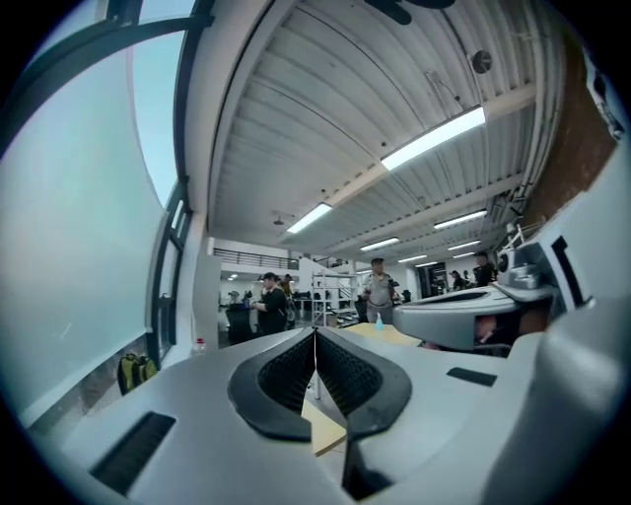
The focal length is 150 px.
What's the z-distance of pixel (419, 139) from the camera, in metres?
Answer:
0.989 m
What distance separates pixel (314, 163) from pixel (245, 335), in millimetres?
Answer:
3099 mm
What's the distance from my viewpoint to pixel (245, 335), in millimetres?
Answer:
2509 mm
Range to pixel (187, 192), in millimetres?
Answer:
1661 mm
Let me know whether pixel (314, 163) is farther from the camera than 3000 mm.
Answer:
No
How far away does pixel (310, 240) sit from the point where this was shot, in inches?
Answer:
175.6 in
